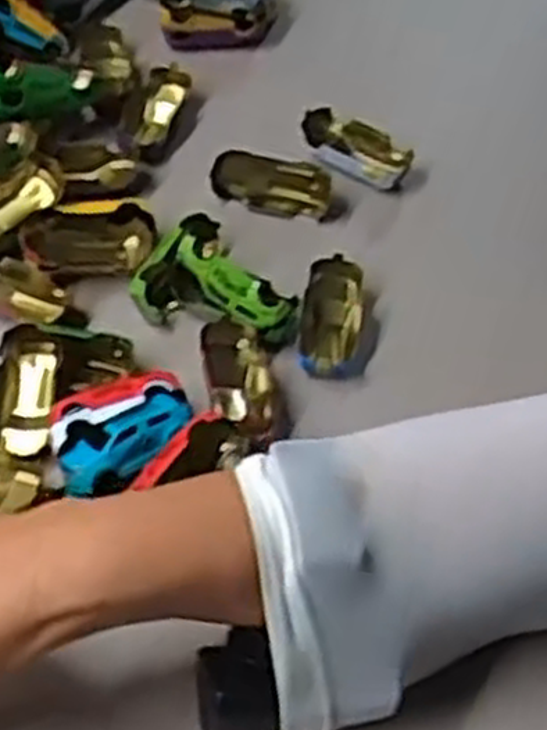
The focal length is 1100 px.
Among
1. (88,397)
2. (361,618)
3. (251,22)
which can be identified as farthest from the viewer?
(251,22)

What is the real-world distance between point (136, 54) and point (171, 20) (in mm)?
29

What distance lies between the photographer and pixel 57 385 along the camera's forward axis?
0.522 metres

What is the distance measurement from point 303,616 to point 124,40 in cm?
41.9

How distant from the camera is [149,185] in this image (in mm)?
614

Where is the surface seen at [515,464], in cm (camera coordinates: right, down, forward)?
(8.9, 3.7, 41.0)

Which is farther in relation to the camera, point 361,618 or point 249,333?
point 249,333

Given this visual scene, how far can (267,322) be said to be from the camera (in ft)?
1.710

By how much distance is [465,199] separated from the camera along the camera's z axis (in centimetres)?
62.2

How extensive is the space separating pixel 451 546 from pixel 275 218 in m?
0.246

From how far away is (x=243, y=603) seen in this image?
0.367 meters

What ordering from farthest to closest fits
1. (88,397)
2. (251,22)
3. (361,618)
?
(251,22) > (88,397) > (361,618)

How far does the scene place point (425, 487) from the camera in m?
0.394

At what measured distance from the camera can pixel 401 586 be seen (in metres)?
0.386

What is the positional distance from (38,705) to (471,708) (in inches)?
6.62

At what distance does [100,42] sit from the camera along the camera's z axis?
662 millimetres

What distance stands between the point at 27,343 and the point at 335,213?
0.180 meters

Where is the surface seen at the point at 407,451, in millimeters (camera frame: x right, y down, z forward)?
(48, 32, 404)

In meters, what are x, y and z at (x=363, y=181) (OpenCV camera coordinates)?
(0.048, -0.100, 0.604)

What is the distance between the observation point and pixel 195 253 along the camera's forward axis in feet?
1.732
